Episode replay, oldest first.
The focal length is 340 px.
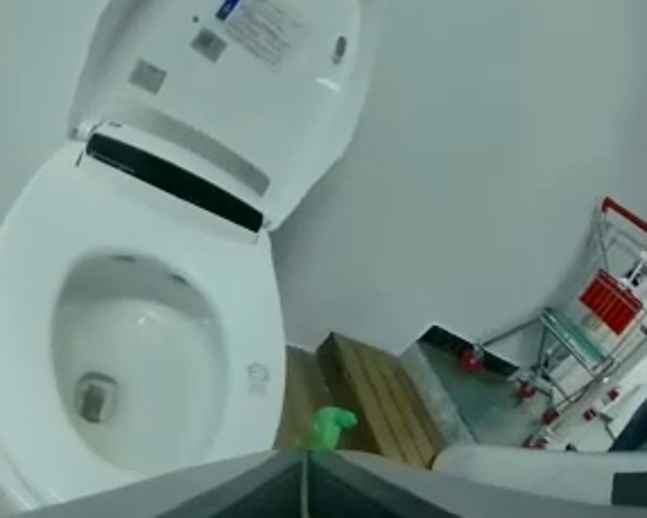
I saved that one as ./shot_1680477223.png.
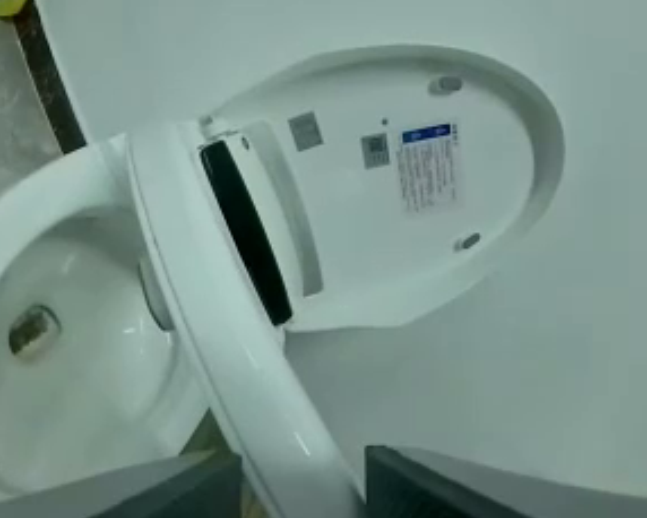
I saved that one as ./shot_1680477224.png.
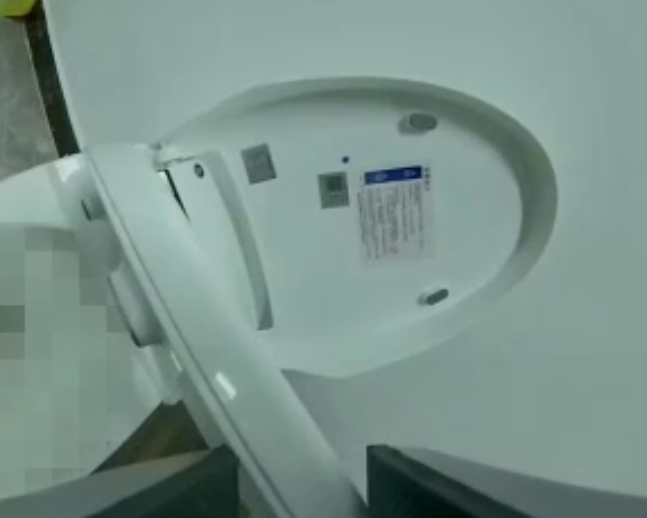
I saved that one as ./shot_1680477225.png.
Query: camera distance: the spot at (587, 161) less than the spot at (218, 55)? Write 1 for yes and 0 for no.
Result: 1
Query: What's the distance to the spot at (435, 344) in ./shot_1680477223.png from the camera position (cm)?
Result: Approx. 127.3 cm.
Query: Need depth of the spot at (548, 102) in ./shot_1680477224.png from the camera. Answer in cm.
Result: Approx. 45.7 cm.
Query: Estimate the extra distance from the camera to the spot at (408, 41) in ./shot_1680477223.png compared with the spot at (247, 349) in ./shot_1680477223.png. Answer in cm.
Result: Approx. 24.7 cm.
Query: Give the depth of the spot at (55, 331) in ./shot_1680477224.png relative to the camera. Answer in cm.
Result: Approx. 45.3 cm.
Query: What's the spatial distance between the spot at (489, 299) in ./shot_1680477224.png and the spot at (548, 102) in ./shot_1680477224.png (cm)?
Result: Approx. 40.3 cm.
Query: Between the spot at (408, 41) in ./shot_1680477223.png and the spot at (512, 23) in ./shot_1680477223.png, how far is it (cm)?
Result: Approx. 29.3 cm.
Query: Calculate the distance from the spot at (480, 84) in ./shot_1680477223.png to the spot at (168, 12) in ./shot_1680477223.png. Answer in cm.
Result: Approx. 68.8 cm.
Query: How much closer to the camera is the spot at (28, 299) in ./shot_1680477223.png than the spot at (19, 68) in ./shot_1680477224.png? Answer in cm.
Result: 30.5 cm.
